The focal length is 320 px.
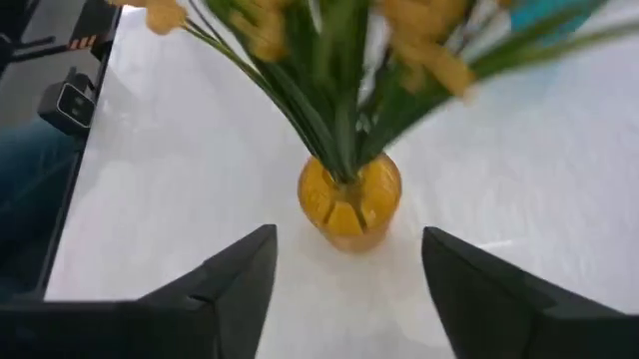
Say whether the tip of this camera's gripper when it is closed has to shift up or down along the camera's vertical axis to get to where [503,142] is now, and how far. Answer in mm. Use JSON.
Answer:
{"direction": "up", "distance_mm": 56}

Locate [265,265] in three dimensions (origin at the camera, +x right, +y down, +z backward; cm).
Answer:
(-1.5, 2.3, -8.8)

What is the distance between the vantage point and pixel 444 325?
0.09m

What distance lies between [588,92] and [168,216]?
1.417 feet

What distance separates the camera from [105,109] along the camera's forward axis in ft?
1.34

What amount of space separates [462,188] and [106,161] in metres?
0.38

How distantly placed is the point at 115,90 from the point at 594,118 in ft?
1.79

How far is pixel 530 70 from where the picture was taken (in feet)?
1.10

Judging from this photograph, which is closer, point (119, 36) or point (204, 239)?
point (204, 239)

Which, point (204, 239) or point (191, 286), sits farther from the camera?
point (204, 239)

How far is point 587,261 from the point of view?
24.7 cm

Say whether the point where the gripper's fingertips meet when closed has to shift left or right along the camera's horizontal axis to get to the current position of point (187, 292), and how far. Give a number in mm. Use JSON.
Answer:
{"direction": "left", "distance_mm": 36}

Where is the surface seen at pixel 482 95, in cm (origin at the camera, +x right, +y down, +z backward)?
(16.6, -8.9, -33.0)

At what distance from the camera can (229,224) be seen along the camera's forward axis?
0.31 meters

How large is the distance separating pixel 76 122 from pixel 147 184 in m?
0.13

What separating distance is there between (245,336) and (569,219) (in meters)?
0.29

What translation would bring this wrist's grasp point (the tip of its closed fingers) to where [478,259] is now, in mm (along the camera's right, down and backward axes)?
(28, 1, 30)

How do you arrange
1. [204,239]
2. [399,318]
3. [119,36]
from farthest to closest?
[119,36] → [204,239] → [399,318]

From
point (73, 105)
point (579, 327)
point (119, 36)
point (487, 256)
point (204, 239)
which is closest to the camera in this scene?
point (579, 327)

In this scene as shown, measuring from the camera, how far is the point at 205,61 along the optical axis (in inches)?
16.53

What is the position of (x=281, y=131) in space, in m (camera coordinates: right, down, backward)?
(-0.043, -0.054, -0.348)

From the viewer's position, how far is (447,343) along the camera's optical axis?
237mm

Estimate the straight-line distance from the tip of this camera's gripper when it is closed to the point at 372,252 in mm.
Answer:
175

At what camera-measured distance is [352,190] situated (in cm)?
19.6

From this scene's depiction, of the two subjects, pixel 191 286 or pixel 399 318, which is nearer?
pixel 191 286

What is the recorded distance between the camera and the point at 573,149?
289mm

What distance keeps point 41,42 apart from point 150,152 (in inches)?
97.64
